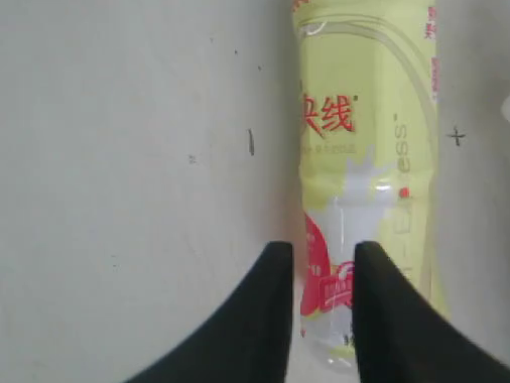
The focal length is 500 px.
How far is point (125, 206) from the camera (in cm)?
26.9
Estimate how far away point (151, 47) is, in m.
0.270
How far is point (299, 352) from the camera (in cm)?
26.4
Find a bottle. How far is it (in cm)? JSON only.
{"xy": [369, 119], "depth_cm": 20.1}
